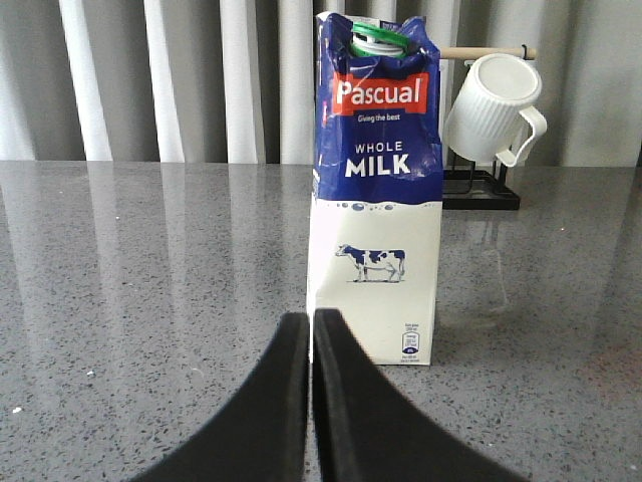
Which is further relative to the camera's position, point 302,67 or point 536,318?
point 302,67

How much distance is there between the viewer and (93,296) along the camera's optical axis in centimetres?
38.2

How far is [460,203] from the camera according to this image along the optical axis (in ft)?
1.895

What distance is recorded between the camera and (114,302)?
37.3 centimetres

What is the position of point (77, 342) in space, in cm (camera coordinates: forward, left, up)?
(32.7, 16.1, -8.2)

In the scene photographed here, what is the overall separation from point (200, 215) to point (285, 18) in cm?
32.1

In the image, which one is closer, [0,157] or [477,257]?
[477,257]

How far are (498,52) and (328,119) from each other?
0.397 m

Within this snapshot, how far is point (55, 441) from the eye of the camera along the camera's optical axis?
24.8 centimetres

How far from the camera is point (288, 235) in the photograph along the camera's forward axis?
1.637 ft

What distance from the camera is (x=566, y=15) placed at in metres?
0.735

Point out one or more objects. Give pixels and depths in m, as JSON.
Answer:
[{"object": "milk", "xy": [377, 192], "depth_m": 0.260}]

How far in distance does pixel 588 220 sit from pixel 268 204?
1.190 feet

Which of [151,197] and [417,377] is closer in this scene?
[417,377]

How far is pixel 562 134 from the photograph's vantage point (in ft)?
2.566

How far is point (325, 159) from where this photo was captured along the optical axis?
258mm

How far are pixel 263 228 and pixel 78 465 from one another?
30.6 cm

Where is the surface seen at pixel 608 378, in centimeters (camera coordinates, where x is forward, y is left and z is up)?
(29.9, -17.3, -9.6)
